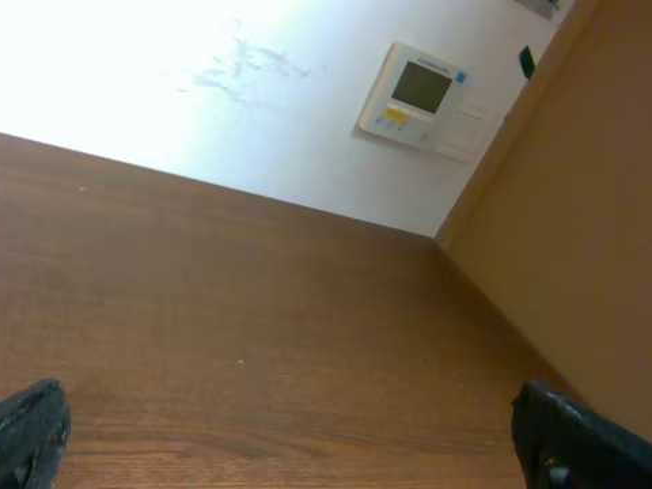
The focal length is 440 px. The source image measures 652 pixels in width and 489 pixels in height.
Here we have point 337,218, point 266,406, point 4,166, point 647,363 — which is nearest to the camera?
point 266,406

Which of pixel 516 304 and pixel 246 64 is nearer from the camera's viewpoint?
pixel 246 64

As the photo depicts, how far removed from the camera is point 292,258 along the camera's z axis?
0.54 m

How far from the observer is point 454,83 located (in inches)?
25.92

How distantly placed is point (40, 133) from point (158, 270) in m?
0.28

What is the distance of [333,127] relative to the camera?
0.64 m

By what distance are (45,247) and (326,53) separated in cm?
41.4

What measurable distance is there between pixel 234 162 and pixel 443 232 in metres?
0.40

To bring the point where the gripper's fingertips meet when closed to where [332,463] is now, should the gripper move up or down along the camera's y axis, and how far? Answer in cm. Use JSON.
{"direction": "down", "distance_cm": 11.8}

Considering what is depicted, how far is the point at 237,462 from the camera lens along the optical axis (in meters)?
0.28

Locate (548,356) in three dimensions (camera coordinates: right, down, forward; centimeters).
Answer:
(28.2, 14.3, 58.8)

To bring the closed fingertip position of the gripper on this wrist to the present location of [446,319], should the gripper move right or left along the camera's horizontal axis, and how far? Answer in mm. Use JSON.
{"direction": "right", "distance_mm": 159}

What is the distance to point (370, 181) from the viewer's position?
710mm

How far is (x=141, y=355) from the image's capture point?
31.2 cm

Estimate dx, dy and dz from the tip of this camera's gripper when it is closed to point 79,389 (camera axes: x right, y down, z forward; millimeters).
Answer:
(-148, 58, 172)

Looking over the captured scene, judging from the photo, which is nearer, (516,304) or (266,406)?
(266,406)

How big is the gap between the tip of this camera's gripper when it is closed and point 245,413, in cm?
23.7

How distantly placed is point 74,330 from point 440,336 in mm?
389

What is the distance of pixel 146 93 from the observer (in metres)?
0.53

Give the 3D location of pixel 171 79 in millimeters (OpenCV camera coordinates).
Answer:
(-192, -206, 531)

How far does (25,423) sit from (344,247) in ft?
1.82

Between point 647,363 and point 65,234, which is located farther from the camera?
point 647,363

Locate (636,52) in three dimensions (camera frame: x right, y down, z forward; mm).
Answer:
(386, -241, 584)

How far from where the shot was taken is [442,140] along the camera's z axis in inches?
27.82

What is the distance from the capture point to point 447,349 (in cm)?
51.0

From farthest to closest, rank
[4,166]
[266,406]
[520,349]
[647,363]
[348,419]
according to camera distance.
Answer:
[520,349] → [647,363] → [4,166] → [348,419] → [266,406]

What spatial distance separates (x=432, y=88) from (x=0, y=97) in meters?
0.56
